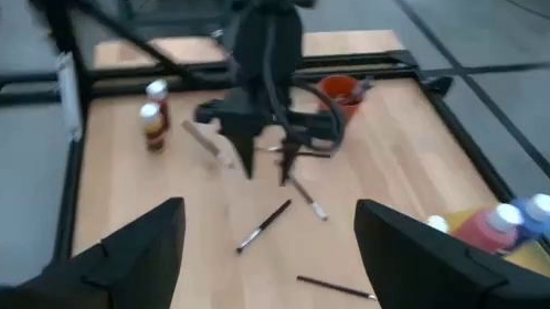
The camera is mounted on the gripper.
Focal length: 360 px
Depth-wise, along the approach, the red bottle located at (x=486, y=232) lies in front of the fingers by 27.8 cm.
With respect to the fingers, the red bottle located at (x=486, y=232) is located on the right.
